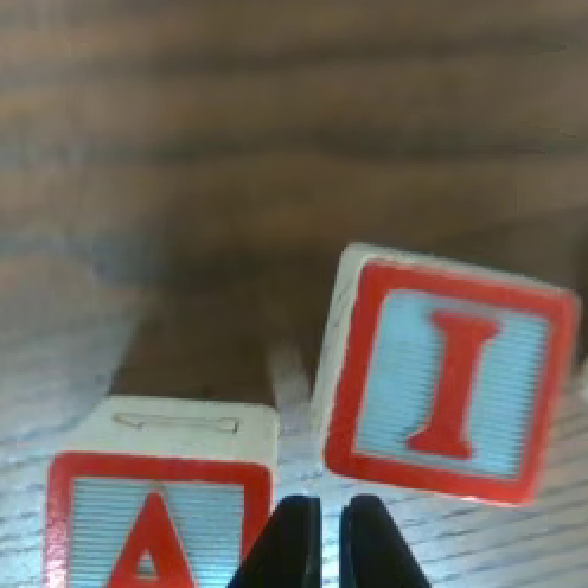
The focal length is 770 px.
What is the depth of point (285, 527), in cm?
8.2
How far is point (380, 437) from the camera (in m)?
0.101
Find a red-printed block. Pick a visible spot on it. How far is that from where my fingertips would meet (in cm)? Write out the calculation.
Where the fingertips would meet: pixel (319, 534), depth ≈ 9.5 cm
Red-printed block: pixel (449, 333), depth ≈ 10.1 cm
Ahead = object depth - fingertip depth = 10.1 - 9.5 = 0.6 cm
Right of the fingertips ≈ 1.7 cm
Down from the fingertips ≈ -2.4 cm
Total distance = √(ahead² + right² + down²) = √(0.6² + 1.7² + (-2.4)²) = 3.0 cm
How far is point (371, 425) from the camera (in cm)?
10.1
